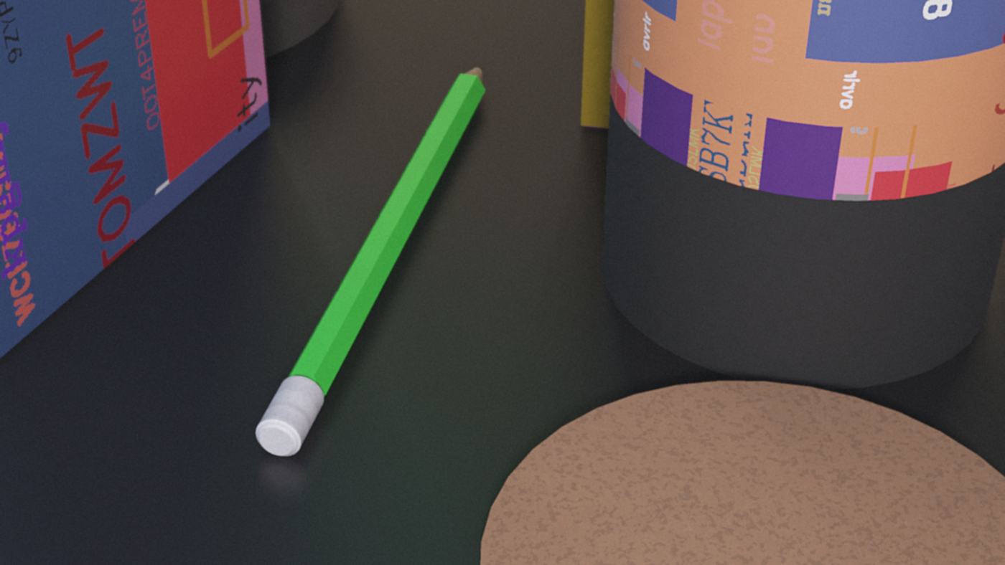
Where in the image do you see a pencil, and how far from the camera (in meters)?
[367, 275], 0.304 meters

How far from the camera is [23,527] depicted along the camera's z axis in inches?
10.18

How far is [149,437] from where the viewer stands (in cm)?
27.7

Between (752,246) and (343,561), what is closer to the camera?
(343,561)

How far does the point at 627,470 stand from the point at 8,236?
4.64 inches

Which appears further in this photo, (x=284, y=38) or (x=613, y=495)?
(x=284, y=38)

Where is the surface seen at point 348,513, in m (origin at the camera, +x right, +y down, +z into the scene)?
(-0.025, 0.038, 0.262)

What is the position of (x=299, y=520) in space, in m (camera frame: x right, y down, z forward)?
(-0.033, 0.038, 0.260)

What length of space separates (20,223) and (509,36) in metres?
0.154

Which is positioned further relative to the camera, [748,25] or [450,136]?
[450,136]

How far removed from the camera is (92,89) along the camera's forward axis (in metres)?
0.300

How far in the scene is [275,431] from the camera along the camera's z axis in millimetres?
269

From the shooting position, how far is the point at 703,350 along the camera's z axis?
292mm

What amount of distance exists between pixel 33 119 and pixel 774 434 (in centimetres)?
14.1

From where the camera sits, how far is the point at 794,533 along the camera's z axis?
0.253 meters

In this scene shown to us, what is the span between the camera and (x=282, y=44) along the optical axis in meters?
0.397

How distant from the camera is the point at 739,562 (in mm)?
247

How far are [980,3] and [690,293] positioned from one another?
2.82 inches
